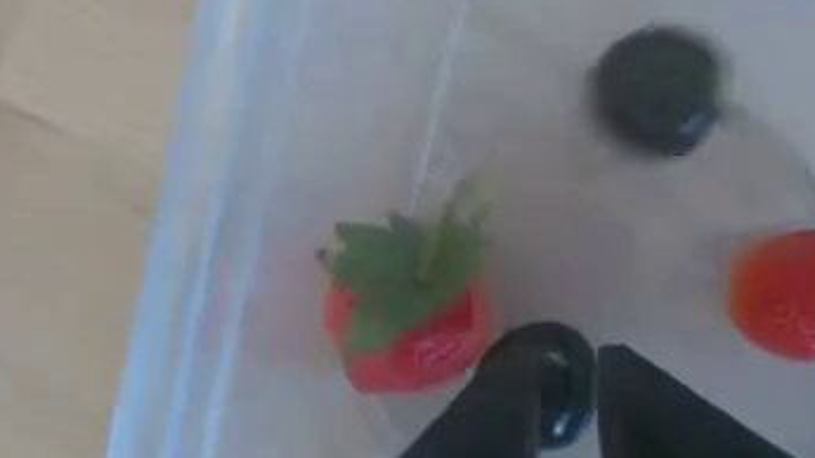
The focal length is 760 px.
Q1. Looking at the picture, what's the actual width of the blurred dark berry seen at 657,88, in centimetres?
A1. 2.7 cm

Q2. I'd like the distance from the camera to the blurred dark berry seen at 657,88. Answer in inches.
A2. 6.3 in

